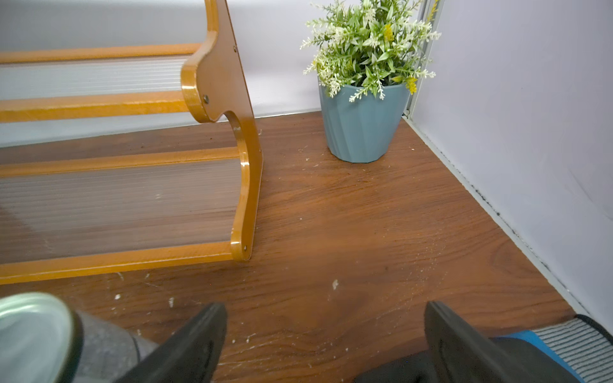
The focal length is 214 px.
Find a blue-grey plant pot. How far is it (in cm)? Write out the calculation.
Location: (361, 125)
Endpoints: (323, 121), (399, 123)
Span in the image = sqrt((399 - 323)^2 + (123 - 121)^2) = 76 px
True span: about 11.3 cm
Distance from the camera = focal length * true span / span in the image = 214 * 11.3 / 76 = 31.8 cm
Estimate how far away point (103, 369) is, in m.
0.096
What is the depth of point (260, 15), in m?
0.370
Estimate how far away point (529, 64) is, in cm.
27.1
